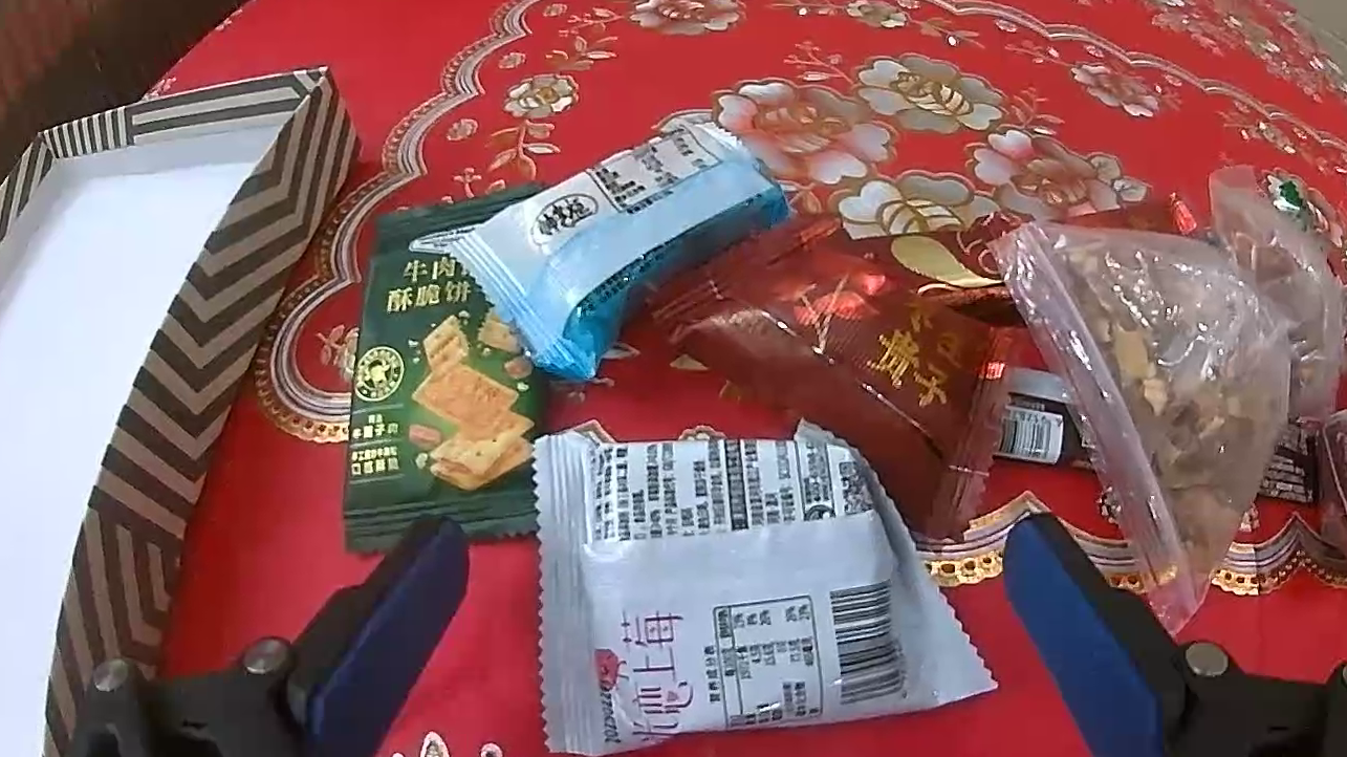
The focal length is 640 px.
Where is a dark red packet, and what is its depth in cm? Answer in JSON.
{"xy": [793, 317], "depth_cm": 11.8}
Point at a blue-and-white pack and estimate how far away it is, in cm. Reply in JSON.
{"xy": [565, 260], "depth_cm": 13.2}
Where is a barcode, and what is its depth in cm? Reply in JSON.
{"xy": [868, 653], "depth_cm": 10.0}
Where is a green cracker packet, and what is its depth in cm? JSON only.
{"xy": [449, 397], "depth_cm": 13.1}
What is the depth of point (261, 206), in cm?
13.8
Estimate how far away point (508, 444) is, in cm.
12.7
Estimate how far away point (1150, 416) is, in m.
0.11
